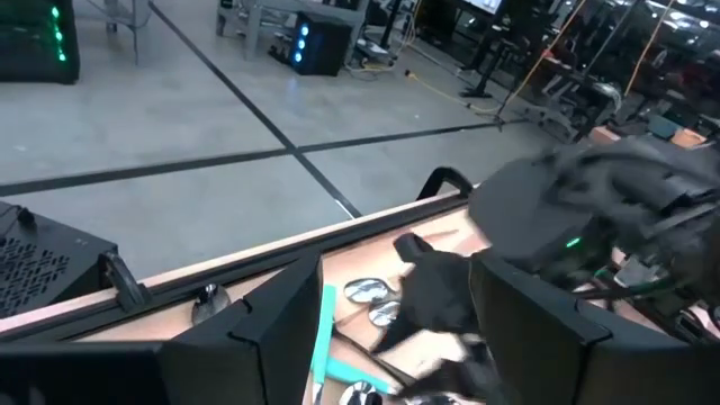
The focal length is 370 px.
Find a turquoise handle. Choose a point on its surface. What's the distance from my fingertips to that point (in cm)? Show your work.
Where the fingertips would meet: pixel (397, 269), depth ≈ 11.0 cm
Turquoise handle: pixel (323, 349), depth ≈ 37.0 cm
Forward = object depth − fingertip depth = 37.0 − 11.0 = 26.0 cm
Right of the fingertips ≈ -5.1 cm
Down from the fingertips ≈ 12.7 cm
Total distance = √(forward² + right² + down²) = √(26.0² + (-5.1)² + 12.7²) = 29.4 cm
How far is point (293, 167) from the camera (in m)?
2.12
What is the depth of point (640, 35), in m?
3.77
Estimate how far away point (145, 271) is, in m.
1.30
